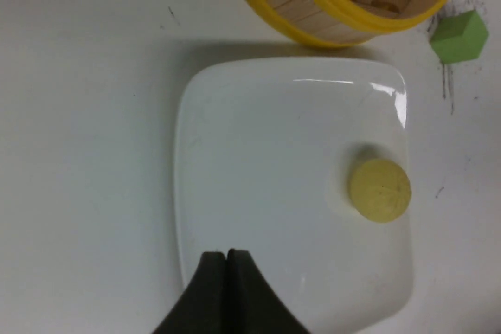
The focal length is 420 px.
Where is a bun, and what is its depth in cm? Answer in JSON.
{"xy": [379, 189], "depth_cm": 35.2}
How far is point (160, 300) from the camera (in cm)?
29.3
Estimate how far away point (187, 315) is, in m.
0.082
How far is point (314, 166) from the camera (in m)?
0.357
